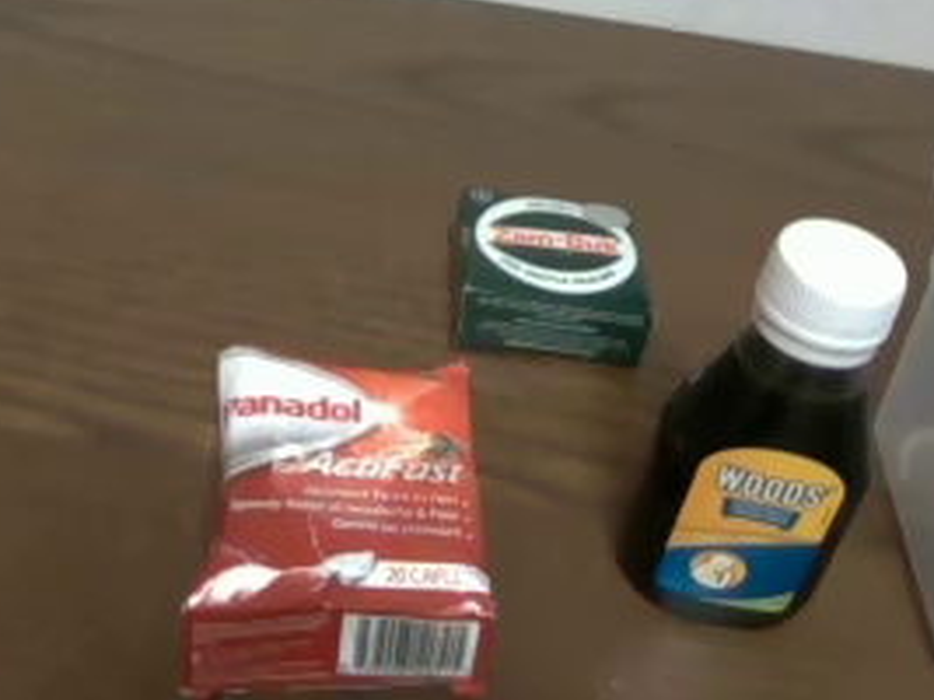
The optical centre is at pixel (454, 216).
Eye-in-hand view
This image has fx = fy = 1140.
Roughly where is the bottle relative to the camera, in millimetres? Use x right, y down, z forward for the axes and give x, y, z.

(69, 64, 267)

